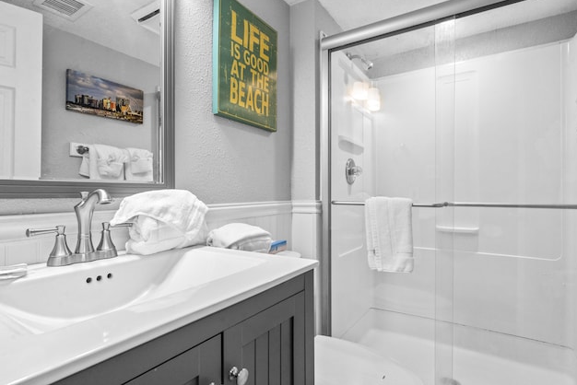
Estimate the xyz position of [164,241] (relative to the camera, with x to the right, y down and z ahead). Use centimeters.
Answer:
(-36, 14, 90)

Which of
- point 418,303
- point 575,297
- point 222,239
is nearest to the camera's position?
point 222,239

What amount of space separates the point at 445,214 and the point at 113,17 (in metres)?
1.54

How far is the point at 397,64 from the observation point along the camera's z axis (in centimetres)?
155

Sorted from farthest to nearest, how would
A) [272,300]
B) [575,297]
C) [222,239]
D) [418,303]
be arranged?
1. [418,303]
2. [575,297]
3. [222,239]
4. [272,300]

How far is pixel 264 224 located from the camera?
5.16 feet

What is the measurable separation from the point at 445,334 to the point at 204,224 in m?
1.26

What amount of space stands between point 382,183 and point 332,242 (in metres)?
0.45

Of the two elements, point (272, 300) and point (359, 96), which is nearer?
point (272, 300)

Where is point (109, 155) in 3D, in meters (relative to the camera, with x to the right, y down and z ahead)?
(-0.53, -0.11, 0.90)

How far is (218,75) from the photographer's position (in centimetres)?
127

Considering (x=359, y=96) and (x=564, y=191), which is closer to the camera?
(x=564, y=191)

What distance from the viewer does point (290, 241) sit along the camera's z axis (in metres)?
1.82

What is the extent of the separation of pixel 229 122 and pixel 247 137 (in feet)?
0.46

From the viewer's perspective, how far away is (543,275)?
1.31m

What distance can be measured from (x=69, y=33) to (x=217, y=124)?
574mm

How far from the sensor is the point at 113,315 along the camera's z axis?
456 millimetres

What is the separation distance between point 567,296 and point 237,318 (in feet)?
4.67

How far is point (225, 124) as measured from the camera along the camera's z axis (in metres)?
1.34

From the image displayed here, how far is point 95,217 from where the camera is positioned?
855 millimetres

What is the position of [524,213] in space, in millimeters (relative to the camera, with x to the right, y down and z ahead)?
(1024, 90, 1335)

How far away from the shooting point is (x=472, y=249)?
1.44m

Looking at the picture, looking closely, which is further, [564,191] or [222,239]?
[564,191]
